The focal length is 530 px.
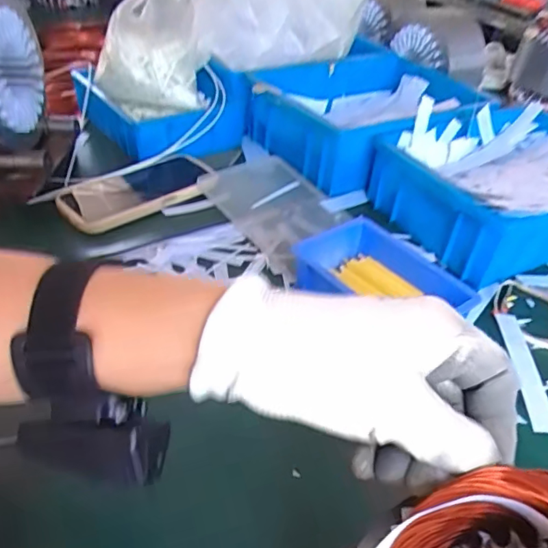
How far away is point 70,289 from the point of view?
234mm

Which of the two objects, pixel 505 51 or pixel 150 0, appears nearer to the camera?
pixel 150 0

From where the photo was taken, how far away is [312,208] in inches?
24.03

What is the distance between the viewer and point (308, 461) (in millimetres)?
368

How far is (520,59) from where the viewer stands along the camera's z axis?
37.24 inches

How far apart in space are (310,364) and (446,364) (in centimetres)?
5.8

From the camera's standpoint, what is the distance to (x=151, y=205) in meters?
0.585

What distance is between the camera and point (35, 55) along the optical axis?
0.602 metres

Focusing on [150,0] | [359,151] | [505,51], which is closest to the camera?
[359,151]

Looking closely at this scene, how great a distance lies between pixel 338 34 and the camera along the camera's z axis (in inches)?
30.46

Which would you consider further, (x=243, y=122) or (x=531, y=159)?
(x=243, y=122)

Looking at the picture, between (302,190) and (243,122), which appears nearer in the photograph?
(302,190)

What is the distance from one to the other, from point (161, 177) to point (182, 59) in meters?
0.171

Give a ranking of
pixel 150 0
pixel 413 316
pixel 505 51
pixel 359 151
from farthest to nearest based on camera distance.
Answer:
pixel 505 51
pixel 150 0
pixel 359 151
pixel 413 316

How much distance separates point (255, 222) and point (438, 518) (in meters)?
0.429

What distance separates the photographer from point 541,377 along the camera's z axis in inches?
17.71

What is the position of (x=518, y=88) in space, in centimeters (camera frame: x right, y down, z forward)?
(43.4, -32.6, 96.3)

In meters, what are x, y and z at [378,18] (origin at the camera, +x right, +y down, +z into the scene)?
(0.176, -0.426, 0.924)

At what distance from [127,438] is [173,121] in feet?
1.569

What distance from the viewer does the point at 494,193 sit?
0.525 meters

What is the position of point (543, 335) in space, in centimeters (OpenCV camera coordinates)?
(25.2, 5.9, 48.9)

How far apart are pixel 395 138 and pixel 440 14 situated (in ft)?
0.929

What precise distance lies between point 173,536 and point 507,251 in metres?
0.389
